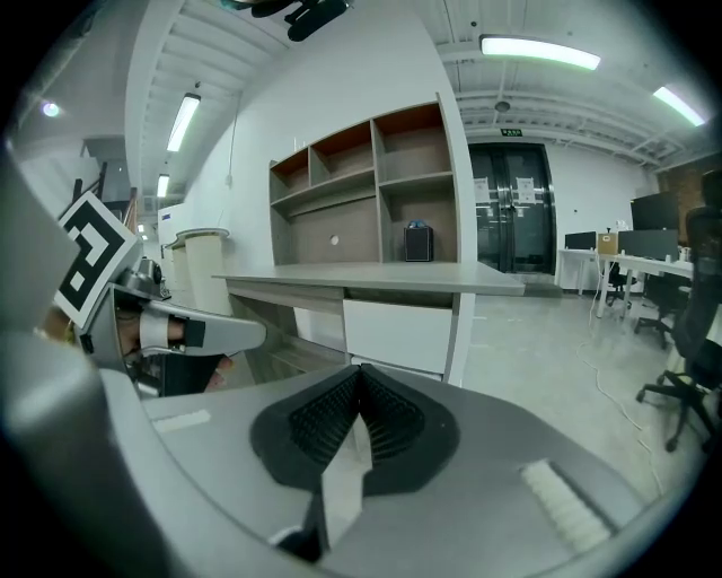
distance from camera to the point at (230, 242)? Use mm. 1424 mm
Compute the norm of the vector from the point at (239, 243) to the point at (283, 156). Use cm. 86.7 cm
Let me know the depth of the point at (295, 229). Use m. 0.918 m
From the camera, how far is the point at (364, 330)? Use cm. 31.7 cm
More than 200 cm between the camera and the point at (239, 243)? no
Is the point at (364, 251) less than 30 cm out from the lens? no
